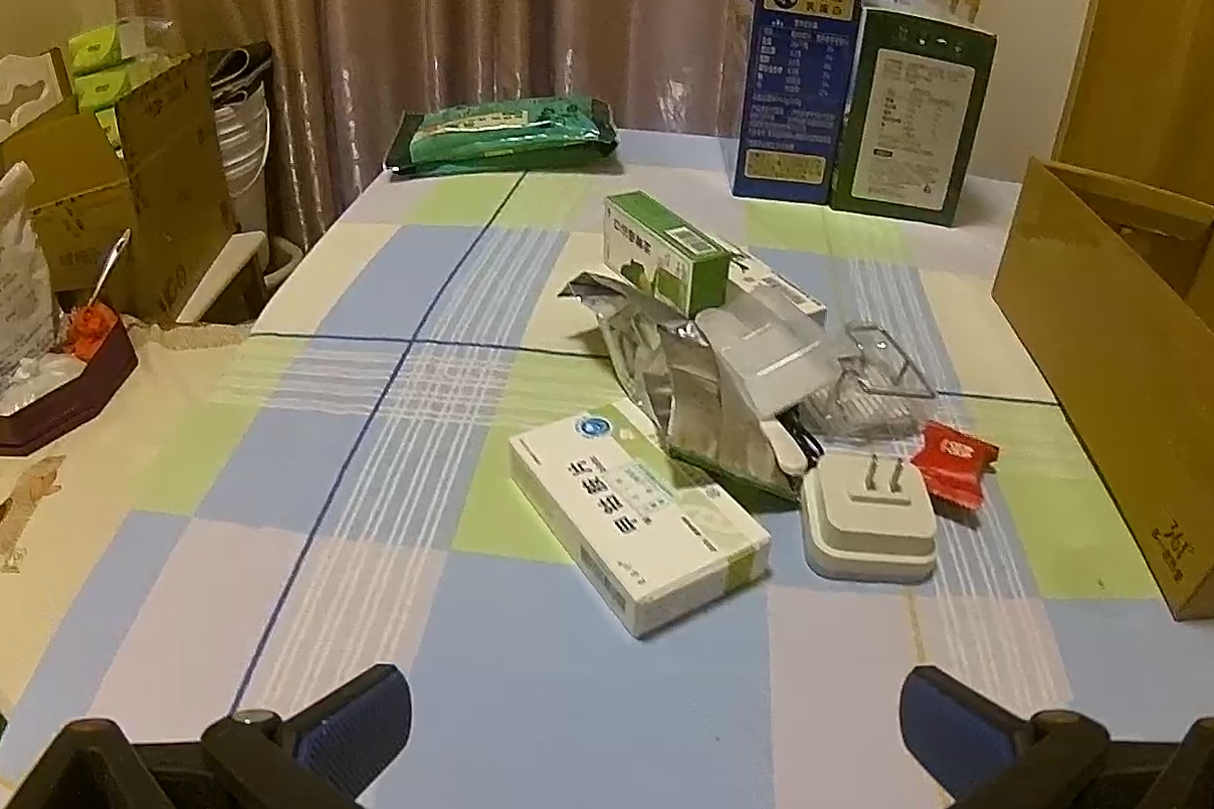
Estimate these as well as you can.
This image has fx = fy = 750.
Planning a pinch grasp on the white plug adapter: how wide is it? Report lengths in metres. -> 0.065 m
depth from camera for the dark green carton at pixel (916,121)
Report lengths in metres. -> 0.594 m
Which is further into the scene, the red packet or the white medicine box? -> the red packet
Report the depth value at the blue carton at pixel (800,55). Report lengths in metres. -> 0.567 m
